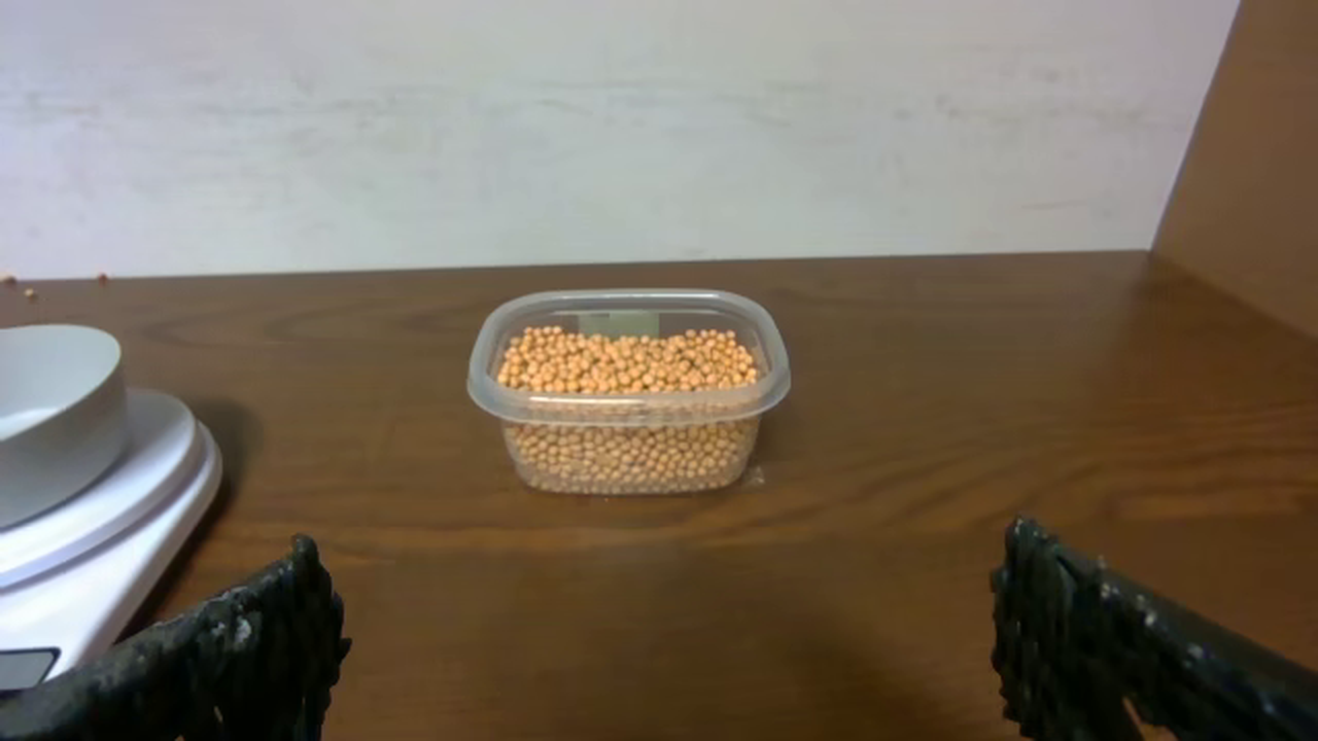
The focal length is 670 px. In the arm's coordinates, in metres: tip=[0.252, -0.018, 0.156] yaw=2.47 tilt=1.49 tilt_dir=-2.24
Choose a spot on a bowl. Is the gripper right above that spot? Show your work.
Bowl: at (62, 379)
Spot straight below the gripper: below the picture
Offset right in the picture ≈ -0.297 m
Offset up in the picture ≈ 0.218 m
Picture right, in the arm's axes = (cos(yaw), sin(yaw)) = (cos(2.47), sin(2.47)) = (-0.783, 0.622)
Picture up, in the arm's axes = (-sin(yaw), cos(yaw)) = (-0.622, -0.783)
Move = offset right * picture right + offset up * picture up = -0.297 * (-0.783, 0.622) + 0.218 * (-0.622, -0.783) = (0.097, -0.355) m
New position = tip + move = (0.252, -0.018) + (0.097, -0.355) = (0.349, -0.373) m
Length of the move = sqrt(0.097^2 + (-0.355)^2) = 0.368 m
Lined up (within 0.02 m)? 0.368 >= 0.02, so no
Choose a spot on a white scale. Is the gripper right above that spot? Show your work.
White scale: at (85, 554)
Spot straight below the gripper: below the picture
Offset right in the picture ≈ -0.246 m
Offset up in the picture ≈ 0.142 m
Picture right, in the arm's axes = (cos(yaw), sin(yaw)) = (cos(2.47), sin(2.47)) = (-0.783, 0.622)
Picture up, in the arm's axes = (-sin(yaw), cos(yaw)) = (-0.622, -0.783)
Move = offset right * picture right + offset up * picture up = -0.246 * (-0.783, 0.622) + 0.142 * (-0.622, -0.783) = (0.104, -0.264) m
New position = tip + move = (0.252, -0.018) + (0.104, -0.264) = (0.356, -0.282) m
Length of the move = sqrt(0.104^2 + (-0.264)^2) = 0.284 m
Lined up (within 0.02 m)? 0.284 >= 0.02, so no
